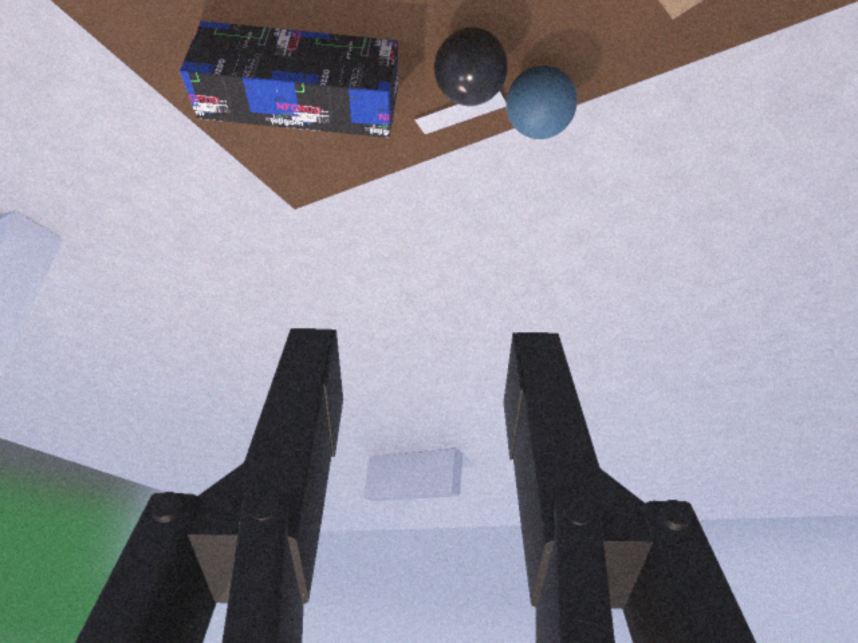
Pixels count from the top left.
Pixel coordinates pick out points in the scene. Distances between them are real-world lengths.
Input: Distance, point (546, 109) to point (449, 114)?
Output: 106 millimetres
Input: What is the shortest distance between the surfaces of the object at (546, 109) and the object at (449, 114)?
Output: 14 millimetres
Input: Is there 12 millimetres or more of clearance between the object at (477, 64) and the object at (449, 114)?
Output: yep
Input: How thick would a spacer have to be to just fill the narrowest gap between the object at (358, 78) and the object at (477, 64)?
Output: 31 millimetres
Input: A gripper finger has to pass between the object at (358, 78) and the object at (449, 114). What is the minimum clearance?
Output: 34 millimetres
